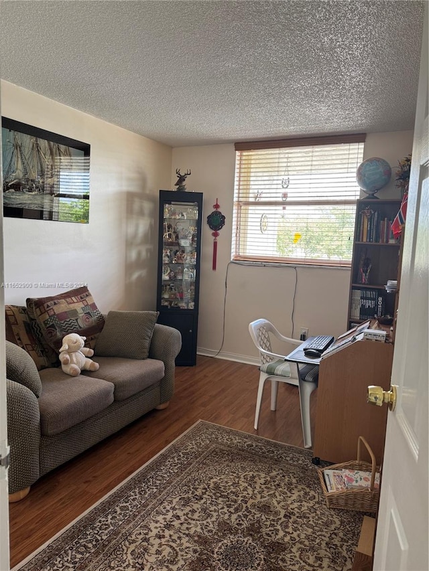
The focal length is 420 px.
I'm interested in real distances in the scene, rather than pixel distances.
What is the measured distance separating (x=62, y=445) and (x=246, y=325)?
2.74m

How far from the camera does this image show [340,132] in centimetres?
407

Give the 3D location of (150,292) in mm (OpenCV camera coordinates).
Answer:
(-762, 80, 4965)

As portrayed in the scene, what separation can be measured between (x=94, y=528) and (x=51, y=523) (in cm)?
22

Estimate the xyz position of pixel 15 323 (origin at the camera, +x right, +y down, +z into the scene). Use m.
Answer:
(-1.42, 0.27, 2.99)

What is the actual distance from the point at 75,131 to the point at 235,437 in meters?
2.90

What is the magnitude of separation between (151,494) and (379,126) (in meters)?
3.51

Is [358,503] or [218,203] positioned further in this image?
[218,203]

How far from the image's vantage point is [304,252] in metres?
4.47

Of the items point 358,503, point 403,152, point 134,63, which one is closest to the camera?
point 358,503

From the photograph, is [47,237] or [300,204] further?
[300,204]

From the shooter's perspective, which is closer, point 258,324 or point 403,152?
point 258,324

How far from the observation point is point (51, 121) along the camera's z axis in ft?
11.3

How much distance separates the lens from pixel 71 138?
144 inches

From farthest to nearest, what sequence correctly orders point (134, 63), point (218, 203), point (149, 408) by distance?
point (218, 203) > point (149, 408) > point (134, 63)

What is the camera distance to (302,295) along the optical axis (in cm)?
447

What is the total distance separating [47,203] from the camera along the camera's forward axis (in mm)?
3480

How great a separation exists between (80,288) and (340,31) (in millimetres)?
2659

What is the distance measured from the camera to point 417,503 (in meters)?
0.75

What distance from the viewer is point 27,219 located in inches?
131

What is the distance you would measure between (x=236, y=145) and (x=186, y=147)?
676 mm

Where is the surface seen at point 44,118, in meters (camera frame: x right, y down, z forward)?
(-1.38, -1.36, 3.38)

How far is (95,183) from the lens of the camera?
3.97m
